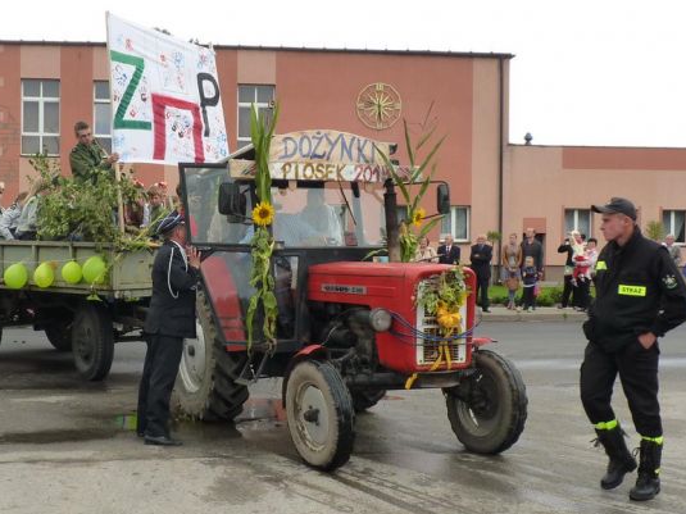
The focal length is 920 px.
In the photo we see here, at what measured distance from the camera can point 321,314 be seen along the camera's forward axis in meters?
7.13

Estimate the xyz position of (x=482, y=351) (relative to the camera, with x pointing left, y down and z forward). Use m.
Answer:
(-1.05, 0.72, 7.03)

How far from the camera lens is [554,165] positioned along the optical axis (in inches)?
1305

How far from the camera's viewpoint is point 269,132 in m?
6.94

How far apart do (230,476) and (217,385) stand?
153 cm

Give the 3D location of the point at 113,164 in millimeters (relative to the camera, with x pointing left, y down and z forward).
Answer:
(2510, -1013, 9860)

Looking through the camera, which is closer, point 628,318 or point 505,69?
point 628,318

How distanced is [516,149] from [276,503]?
1131 inches

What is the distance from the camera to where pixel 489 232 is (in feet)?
101

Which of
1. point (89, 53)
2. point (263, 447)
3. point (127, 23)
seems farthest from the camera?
point (89, 53)

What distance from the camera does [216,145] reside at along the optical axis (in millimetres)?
11609

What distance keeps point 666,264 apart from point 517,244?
16.5 meters

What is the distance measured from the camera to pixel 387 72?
3180cm

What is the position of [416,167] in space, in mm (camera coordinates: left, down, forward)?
(-607, -752, 7776)

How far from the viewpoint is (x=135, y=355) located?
41.1 ft

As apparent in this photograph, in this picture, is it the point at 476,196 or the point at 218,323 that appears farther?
the point at 476,196

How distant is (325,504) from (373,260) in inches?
95.5

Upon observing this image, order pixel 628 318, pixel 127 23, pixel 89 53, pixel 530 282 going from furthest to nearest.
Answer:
1. pixel 89 53
2. pixel 530 282
3. pixel 127 23
4. pixel 628 318

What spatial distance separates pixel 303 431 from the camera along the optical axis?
652 cm

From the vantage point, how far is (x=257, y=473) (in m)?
6.28

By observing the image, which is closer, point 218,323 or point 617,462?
point 617,462

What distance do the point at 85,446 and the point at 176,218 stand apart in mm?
1935

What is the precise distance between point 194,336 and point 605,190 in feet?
92.6
